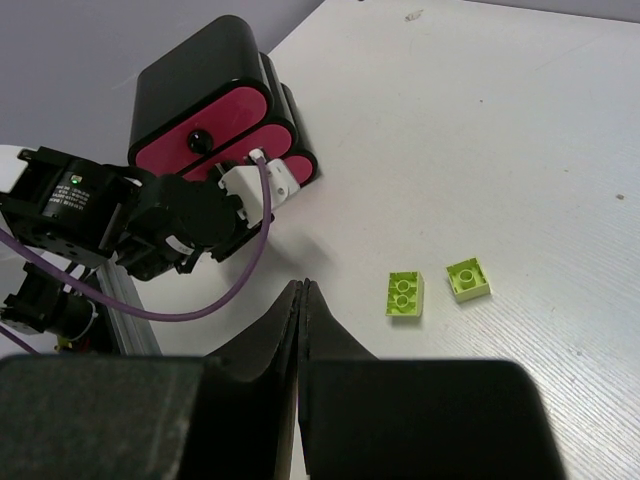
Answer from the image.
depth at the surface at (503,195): 419 millimetres
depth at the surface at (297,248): 511 millimetres
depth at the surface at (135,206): 326 millimetres
